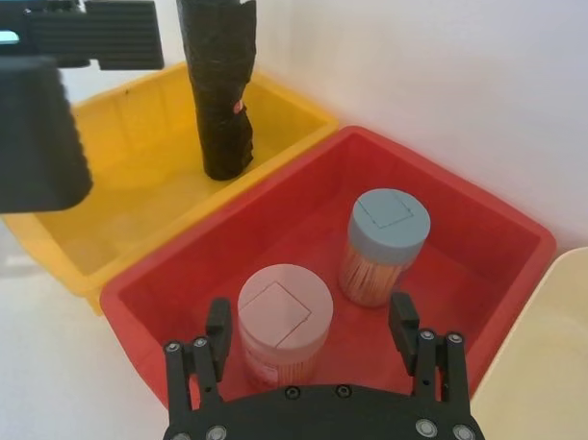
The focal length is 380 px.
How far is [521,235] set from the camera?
0.269 metres

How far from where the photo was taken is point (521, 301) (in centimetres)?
22.6

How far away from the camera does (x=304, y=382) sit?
0.234 metres

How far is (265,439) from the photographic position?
0.099m

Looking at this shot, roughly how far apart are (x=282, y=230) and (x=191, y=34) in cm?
16.0

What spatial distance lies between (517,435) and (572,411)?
0.144ft

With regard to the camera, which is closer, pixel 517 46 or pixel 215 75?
pixel 517 46

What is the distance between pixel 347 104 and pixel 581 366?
27.9cm

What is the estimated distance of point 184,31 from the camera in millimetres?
267

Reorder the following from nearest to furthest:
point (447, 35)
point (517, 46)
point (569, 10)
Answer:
point (569, 10) → point (517, 46) → point (447, 35)

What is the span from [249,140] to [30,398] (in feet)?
0.847

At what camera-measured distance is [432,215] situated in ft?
1.035

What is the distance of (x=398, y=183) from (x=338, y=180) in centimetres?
5.5

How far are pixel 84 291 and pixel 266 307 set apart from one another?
106 mm

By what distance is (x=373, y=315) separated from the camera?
0.924 ft

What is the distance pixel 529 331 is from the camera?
0.275 meters

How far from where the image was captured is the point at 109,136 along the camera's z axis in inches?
14.00

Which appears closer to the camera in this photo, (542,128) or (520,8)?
(520,8)

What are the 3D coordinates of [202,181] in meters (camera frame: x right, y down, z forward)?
(-0.089, -0.038, 0.368)

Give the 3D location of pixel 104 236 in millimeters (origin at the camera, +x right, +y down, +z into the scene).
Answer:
(-162, 14, 323)

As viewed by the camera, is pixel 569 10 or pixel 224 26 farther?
pixel 224 26

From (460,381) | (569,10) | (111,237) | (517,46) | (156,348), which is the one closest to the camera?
(460,381)

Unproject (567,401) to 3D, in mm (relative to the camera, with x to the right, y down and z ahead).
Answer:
(182, 121, 248)
